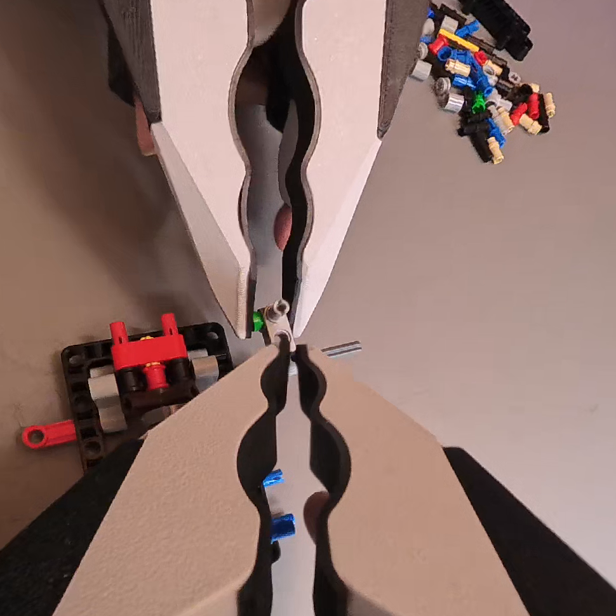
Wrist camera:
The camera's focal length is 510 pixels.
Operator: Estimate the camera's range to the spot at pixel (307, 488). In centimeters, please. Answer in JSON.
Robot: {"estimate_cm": 18.1}
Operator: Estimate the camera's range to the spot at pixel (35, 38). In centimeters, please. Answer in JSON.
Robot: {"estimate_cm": 23.6}
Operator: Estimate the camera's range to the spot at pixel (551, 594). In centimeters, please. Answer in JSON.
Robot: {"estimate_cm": 6.3}
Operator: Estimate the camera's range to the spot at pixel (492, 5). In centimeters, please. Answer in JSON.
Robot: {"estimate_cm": 31.3}
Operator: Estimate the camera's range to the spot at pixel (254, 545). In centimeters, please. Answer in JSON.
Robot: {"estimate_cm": 7.0}
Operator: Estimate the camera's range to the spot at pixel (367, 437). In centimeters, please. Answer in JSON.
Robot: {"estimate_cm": 9.5}
